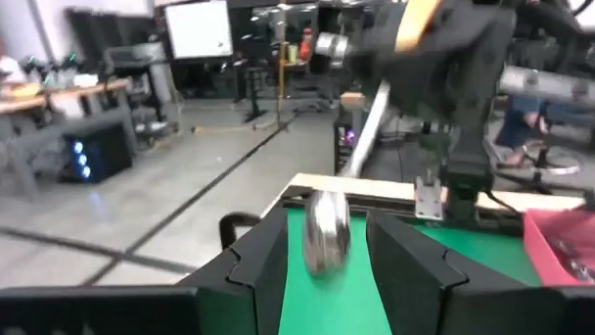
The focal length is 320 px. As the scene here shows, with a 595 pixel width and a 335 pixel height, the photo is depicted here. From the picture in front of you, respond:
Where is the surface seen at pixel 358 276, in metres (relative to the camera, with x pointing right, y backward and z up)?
(0.098, -0.506, -0.175)

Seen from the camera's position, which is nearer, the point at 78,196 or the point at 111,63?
the point at 78,196

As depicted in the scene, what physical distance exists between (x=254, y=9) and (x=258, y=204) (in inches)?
140.05

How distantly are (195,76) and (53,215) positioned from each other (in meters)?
3.64

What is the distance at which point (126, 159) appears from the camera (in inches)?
123.03

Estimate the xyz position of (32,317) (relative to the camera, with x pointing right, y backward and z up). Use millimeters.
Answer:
(-30, -36, -17)

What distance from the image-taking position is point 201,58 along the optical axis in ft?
17.29

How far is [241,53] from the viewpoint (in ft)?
13.28

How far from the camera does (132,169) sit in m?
3.14

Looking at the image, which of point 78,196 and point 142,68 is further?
point 142,68

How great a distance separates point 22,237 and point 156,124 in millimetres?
2117

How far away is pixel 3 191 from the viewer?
9.287 feet

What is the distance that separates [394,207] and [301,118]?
392.4 cm

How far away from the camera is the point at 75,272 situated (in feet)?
5.87

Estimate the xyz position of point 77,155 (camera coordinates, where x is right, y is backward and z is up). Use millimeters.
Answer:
(-1935, -2773, 107)

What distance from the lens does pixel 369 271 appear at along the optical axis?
1.688 ft

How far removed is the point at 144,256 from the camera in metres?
1.89

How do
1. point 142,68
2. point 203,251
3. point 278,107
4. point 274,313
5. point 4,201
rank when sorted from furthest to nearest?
point 278,107
point 142,68
point 4,201
point 203,251
point 274,313

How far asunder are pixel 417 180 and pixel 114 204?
2.50 m

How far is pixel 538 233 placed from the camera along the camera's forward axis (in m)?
0.48

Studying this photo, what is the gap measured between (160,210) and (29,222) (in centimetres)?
93.8

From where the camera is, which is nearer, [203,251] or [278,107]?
[203,251]

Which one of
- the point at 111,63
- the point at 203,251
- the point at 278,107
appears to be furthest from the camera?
the point at 278,107
